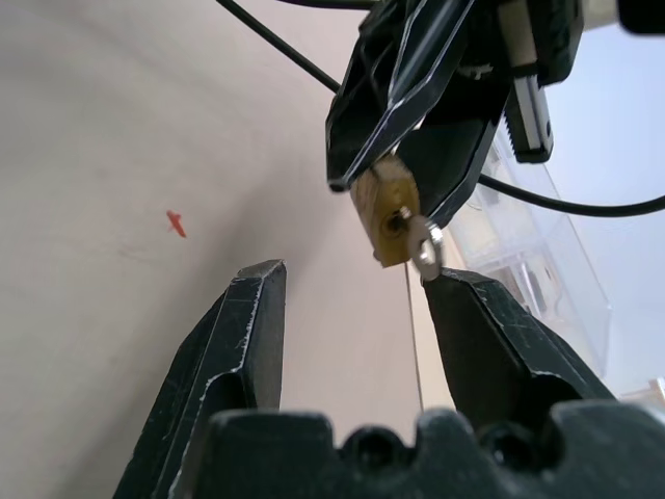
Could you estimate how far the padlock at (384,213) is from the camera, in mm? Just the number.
90
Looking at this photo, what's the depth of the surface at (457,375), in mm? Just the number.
84
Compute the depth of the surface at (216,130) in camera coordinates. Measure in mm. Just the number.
250
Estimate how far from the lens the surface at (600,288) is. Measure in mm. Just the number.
529
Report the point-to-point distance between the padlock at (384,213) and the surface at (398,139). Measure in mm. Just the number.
17
